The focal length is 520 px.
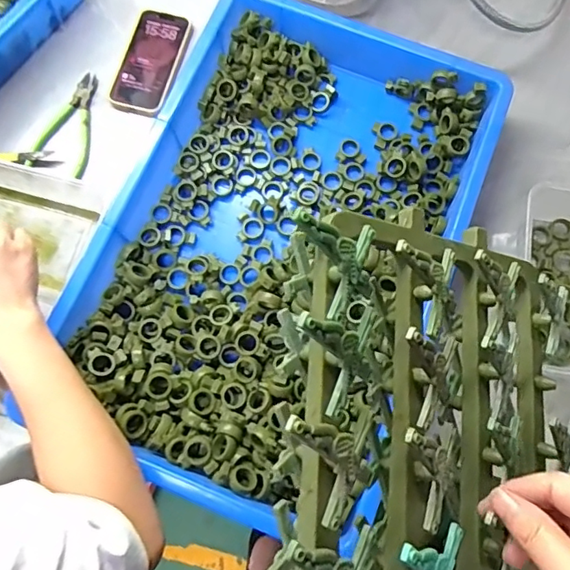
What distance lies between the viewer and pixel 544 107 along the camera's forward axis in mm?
679

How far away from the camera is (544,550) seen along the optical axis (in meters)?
0.257

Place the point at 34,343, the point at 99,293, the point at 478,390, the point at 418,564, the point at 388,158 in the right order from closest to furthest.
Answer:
the point at 418,564 → the point at 478,390 → the point at 34,343 → the point at 99,293 → the point at 388,158

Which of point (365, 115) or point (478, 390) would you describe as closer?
point (478, 390)

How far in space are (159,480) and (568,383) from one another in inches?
17.91

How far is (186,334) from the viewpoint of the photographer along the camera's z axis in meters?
0.594

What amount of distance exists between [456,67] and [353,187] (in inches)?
7.52

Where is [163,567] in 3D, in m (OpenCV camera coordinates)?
(-0.323, 0.751, 1.457)

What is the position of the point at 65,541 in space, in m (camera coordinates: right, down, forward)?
(-0.168, 0.196, 0.420)

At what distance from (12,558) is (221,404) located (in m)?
0.219

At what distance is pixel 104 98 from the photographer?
0.673 meters

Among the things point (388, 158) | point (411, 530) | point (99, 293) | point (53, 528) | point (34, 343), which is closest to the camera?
point (411, 530)

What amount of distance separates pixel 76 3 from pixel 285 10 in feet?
0.966

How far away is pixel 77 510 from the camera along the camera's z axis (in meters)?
0.452

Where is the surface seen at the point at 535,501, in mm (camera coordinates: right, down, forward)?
(136, 117, 286)

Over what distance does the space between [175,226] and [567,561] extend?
19.80 inches

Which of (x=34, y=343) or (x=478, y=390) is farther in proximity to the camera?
(x=34, y=343)

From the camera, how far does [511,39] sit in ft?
2.279

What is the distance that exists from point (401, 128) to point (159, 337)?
399 mm

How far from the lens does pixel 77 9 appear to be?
0.707 meters

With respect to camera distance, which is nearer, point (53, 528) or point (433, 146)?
point (53, 528)

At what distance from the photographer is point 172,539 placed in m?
1.245

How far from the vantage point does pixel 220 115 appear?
2.118 ft
